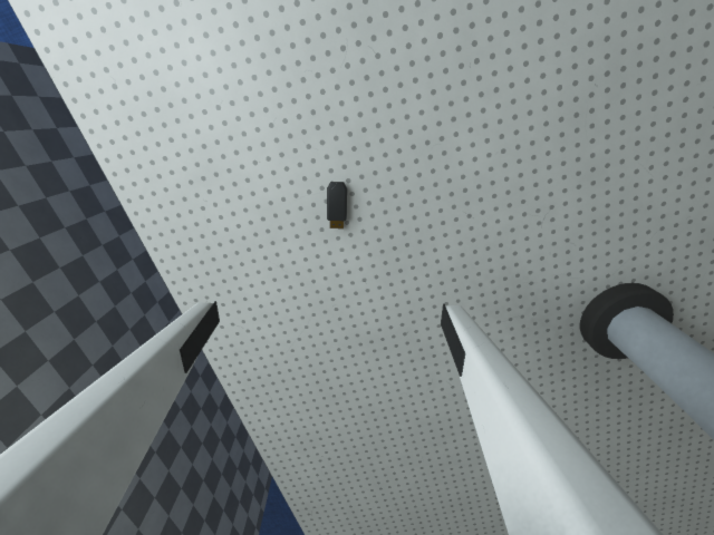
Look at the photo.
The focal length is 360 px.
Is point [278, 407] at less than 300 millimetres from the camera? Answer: No
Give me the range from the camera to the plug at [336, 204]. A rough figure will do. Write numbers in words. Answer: Three hundred fifty millimetres
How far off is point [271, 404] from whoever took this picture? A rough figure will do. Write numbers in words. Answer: Four hundred sixty-five millimetres
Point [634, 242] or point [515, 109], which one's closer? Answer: Point [515, 109]
